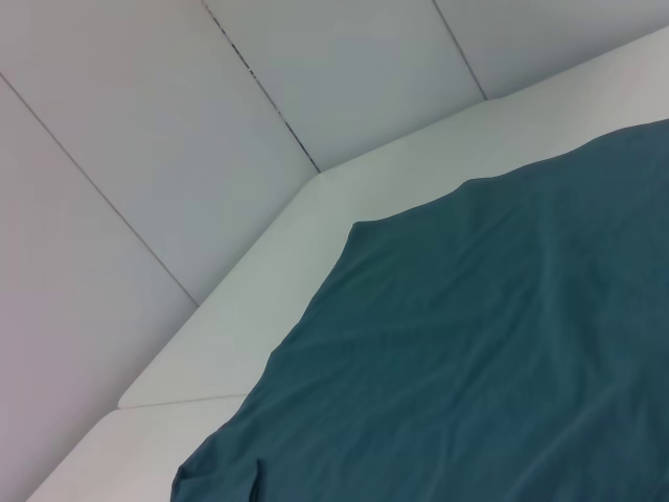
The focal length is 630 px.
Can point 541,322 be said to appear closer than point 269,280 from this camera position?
Yes

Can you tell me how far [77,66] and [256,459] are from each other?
70.3 cm

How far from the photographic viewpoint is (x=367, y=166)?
1089mm

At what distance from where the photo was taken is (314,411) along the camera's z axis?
553mm

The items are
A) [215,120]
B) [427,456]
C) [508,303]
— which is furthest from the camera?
[215,120]

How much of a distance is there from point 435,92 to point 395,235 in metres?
0.36

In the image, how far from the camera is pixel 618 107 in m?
0.69

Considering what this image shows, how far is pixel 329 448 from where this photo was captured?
1.628ft

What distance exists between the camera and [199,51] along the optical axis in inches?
43.93

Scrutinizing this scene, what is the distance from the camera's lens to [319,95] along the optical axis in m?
1.14

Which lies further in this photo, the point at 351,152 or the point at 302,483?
the point at 351,152

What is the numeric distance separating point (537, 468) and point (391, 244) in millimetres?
408

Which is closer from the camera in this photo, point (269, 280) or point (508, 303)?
point (508, 303)

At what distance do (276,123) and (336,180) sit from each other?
0.18 metres

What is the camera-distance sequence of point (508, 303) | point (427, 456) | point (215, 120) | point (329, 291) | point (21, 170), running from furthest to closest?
point (215, 120) > point (21, 170) > point (329, 291) > point (508, 303) > point (427, 456)

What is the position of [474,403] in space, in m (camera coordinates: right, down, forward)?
(0.093, 0.104, 0.442)

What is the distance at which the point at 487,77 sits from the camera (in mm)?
960

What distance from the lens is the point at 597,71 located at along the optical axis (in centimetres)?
81.5

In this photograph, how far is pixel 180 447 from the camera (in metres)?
0.66

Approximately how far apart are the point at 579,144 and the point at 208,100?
67.4 cm

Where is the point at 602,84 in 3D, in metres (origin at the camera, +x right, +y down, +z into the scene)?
(0.316, -0.203, 0.770)

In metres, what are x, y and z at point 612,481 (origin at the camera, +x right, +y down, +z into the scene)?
(0.140, 0.118, 0.329)

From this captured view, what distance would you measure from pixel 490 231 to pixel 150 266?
586mm
